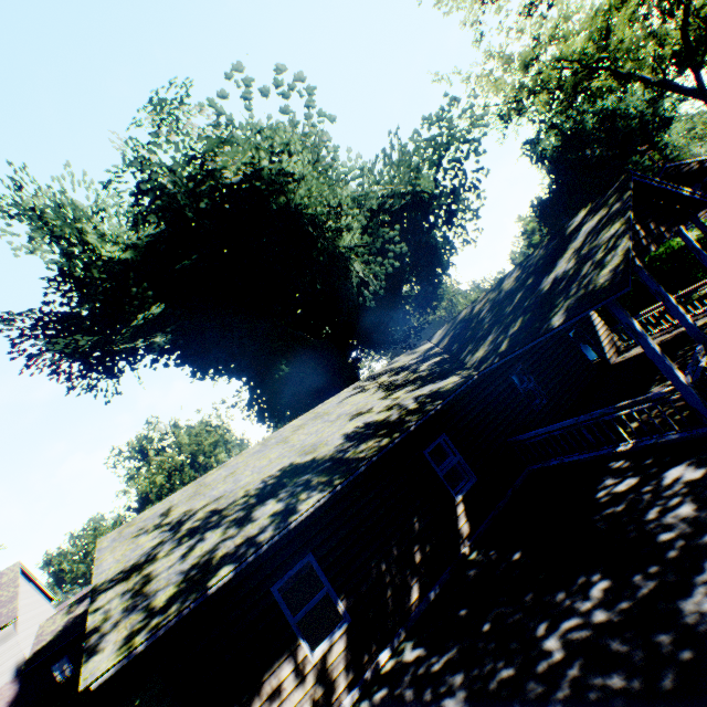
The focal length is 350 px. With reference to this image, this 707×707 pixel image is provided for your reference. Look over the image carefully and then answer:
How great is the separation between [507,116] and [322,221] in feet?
76.6

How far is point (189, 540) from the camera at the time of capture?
768 centimetres

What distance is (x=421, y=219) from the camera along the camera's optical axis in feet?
78.2

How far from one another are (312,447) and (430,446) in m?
3.38

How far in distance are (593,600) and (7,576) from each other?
43.8m

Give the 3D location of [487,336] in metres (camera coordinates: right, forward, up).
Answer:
(4.39, 11.57, 0.56)

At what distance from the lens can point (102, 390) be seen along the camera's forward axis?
56.4 ft

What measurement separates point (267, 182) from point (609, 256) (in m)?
15.4

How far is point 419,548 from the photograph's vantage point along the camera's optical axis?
343 inches

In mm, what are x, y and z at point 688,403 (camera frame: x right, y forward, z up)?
(7021, 7402, -1053)

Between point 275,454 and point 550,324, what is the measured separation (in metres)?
8.49

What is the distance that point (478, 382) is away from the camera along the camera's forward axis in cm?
1203

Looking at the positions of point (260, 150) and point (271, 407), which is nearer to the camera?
point (260, 150)

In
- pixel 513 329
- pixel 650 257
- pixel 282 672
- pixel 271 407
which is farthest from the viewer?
pixel 271 407

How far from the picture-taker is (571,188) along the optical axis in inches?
2840

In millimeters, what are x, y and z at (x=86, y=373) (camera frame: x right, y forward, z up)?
(-13089, 17344, -1003)

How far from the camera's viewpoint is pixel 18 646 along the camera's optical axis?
25828 millimetres

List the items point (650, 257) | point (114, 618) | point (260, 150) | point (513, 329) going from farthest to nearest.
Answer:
point (650, 257)
point (260, 150)
point (513, 329)
point (114, 618)

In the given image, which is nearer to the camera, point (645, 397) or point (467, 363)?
point (645, 397)

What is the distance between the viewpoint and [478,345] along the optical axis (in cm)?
1173

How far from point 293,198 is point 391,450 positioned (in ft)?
45.7

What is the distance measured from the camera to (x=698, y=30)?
20.5m
